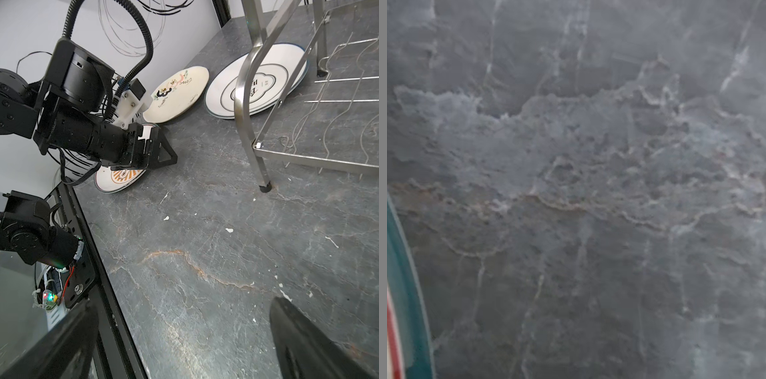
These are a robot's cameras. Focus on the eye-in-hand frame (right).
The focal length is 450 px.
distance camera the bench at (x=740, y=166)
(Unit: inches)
4.8
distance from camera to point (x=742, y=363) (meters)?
0.124
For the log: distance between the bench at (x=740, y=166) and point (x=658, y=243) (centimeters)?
2.9
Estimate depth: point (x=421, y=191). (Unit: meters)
0.104
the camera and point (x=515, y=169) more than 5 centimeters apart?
yes
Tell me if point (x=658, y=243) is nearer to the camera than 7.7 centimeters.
no
